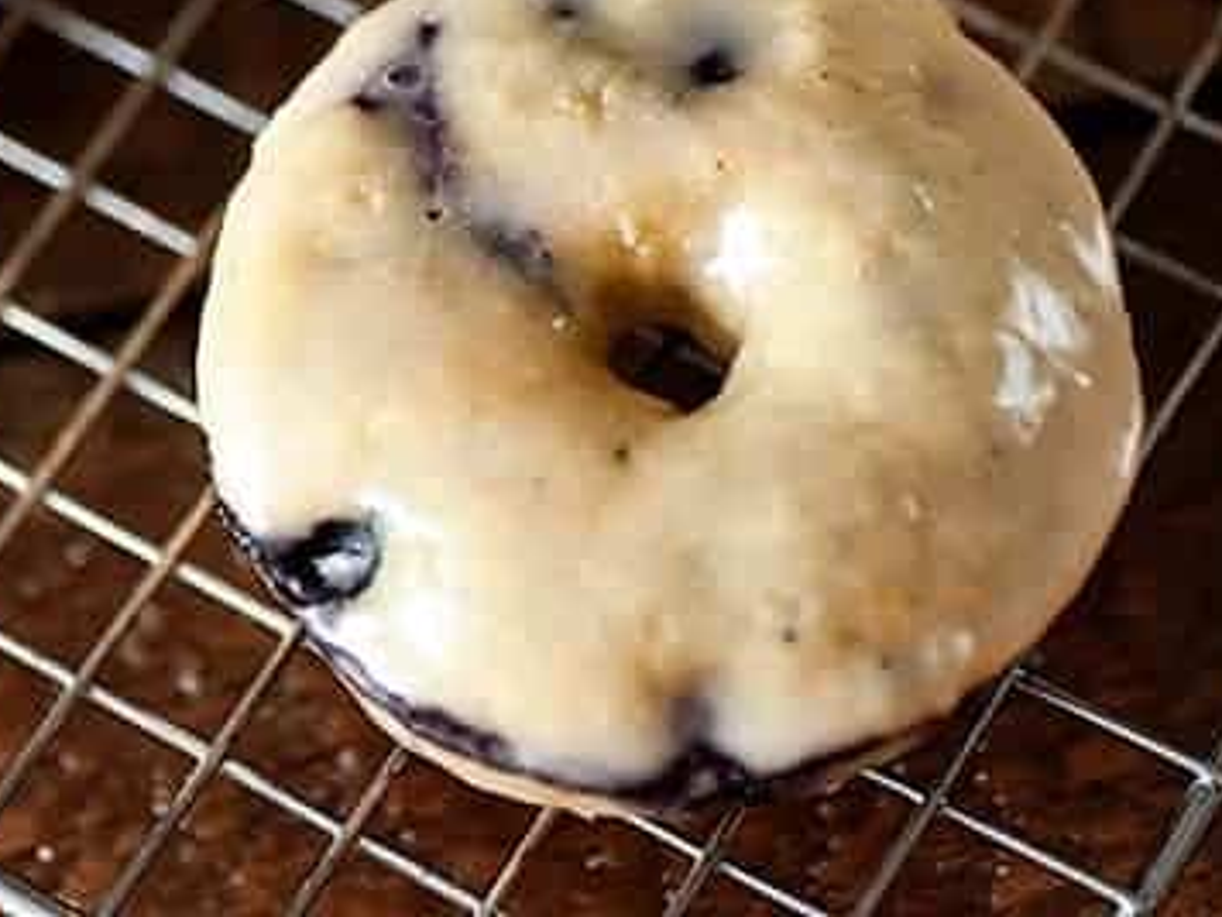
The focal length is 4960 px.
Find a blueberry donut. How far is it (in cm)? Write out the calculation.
Position in the image: (557, 403)
Endpoints: (207, 334), (1134, 396)
Size in pixels = √((1134 − 207)² + (396 − 334)²) = 929 px
Actual size ≈ 7.9 cm
Depth = focal length × actual size ÷ size in pixels = 4960 × 7.9 ÷ 929 = 42.2 cm
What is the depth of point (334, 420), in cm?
42.1
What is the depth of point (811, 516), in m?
0.41
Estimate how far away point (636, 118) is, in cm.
42.9
